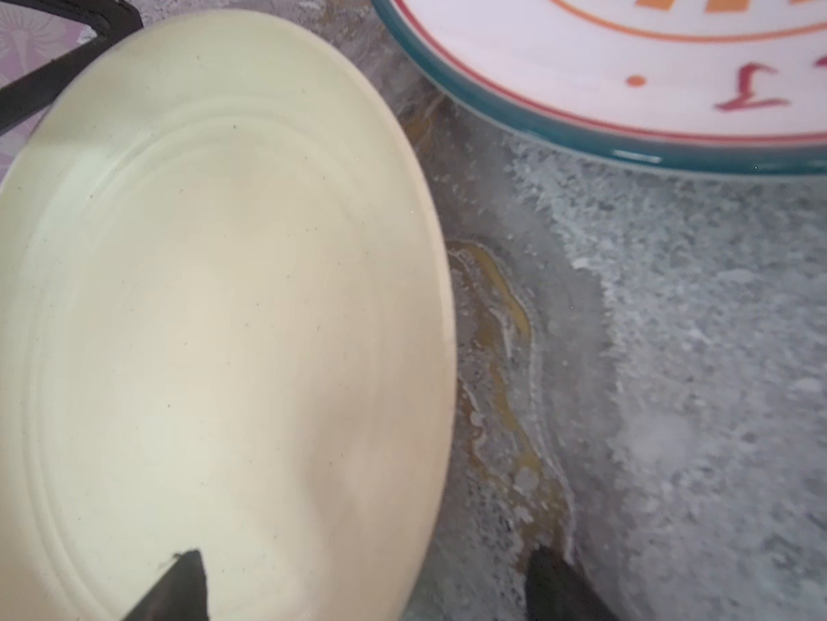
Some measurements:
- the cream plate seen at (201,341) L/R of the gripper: left
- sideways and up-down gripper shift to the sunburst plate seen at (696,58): 6.8 cm to the right and 9.0 cm up
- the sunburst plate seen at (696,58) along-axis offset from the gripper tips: 4.4 cm
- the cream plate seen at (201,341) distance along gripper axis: 6.6 cm
